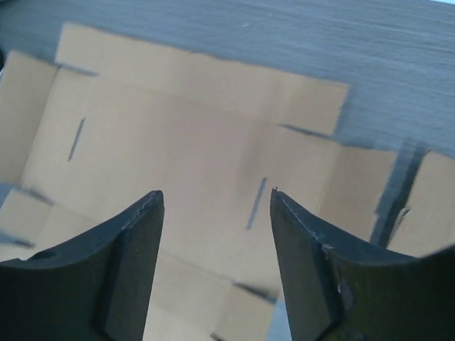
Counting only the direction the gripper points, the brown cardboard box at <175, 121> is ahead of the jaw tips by 194 millimetres.
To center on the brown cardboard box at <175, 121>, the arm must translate left.
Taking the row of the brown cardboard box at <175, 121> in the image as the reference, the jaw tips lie below it.
